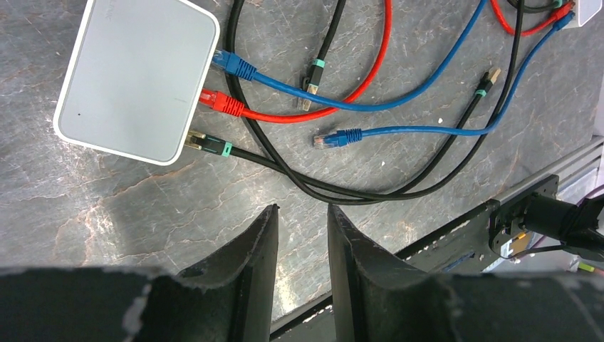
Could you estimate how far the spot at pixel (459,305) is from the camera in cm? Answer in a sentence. It's 3.1 cm away.
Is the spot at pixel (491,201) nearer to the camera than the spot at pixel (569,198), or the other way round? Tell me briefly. The spot at pixel (491,201), it seems.
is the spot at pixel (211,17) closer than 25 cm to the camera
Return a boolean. True
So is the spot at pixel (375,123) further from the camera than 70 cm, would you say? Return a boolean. False
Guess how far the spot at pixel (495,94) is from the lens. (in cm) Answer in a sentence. The depth is 41.3 cm.
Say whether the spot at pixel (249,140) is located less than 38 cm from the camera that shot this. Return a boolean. True
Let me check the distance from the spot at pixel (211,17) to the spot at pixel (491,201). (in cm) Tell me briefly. Around 47.0 cm, point to point.
